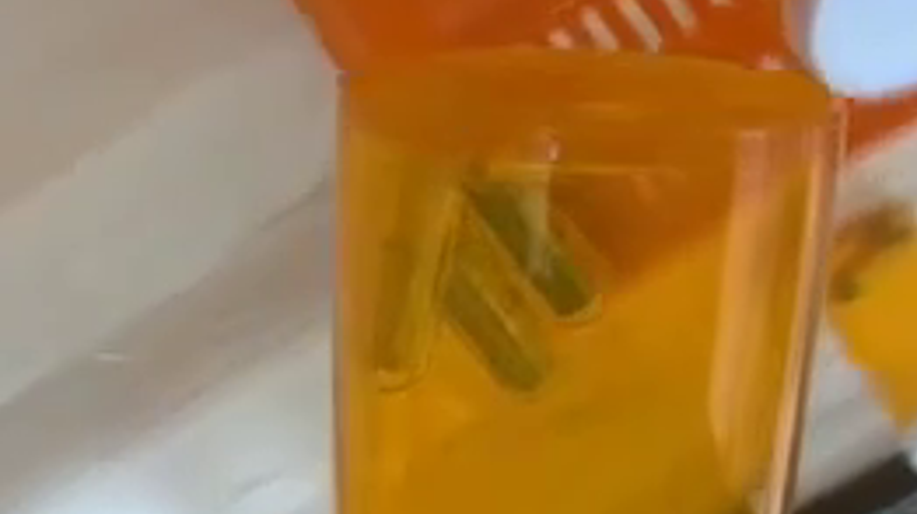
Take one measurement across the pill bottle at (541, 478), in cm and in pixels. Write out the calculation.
True size ~ 3.6 cm
Edges: (340, 474), (791, 484)
Size in the image = sqrt((791 - 340)**2 + (484 - 474)**2) = 451 px
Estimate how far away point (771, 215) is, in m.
0.081
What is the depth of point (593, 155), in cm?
7.8
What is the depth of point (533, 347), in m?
0.081
